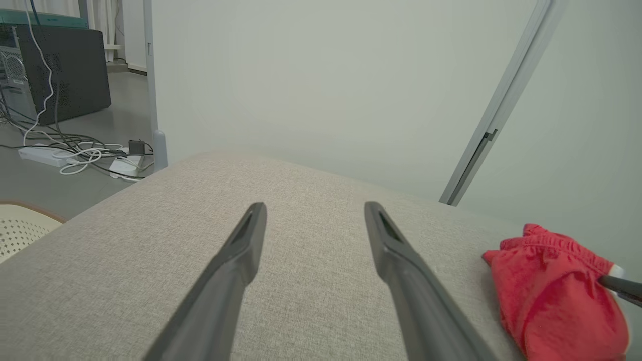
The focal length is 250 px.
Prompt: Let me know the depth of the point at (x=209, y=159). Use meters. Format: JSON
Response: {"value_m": 0.470}

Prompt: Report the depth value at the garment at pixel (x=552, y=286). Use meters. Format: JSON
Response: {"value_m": 0.210}

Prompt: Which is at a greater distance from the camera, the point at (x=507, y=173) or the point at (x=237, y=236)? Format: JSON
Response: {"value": "point at (x=507, y=173)"}

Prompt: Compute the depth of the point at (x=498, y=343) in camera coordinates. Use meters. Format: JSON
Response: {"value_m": 0.222}

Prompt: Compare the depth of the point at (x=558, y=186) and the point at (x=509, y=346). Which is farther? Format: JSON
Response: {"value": "point at (x=558, y=186)"}

